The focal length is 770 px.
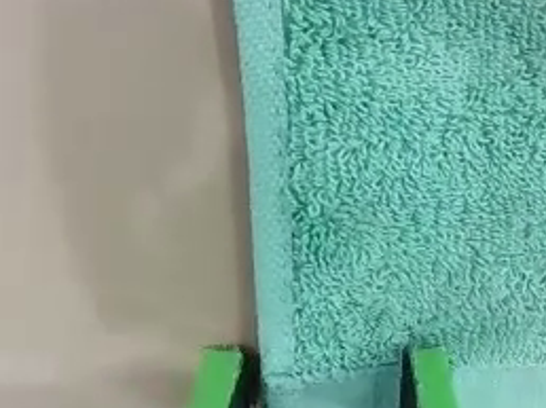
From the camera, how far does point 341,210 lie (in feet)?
0.453

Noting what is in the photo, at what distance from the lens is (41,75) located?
12.4 centimetres

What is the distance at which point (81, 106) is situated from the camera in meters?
0.127

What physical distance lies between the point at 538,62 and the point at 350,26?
35 millimetres

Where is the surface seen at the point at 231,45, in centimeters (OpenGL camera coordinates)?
(-0.7, 2.6, -12.5)

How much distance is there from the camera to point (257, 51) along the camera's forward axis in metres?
0.126

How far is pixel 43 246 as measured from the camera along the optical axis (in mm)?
137

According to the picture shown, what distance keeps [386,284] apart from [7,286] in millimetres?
73

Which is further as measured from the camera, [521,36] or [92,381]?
[92,381]

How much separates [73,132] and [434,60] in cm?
6.4

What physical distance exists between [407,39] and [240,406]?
0.237 feet

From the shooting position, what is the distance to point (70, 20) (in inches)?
4.78

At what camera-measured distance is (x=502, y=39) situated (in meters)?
0.128

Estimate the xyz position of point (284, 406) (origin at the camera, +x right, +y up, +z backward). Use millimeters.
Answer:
(2, -42, -152)

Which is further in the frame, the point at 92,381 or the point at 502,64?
the point at 92,381

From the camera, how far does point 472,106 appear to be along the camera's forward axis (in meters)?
0.132

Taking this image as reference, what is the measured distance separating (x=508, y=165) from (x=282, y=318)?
5.2 cm

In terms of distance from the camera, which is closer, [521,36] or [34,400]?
[521,36]

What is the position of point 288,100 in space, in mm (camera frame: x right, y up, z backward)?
(3, 18, -129)

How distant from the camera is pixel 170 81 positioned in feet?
0.416
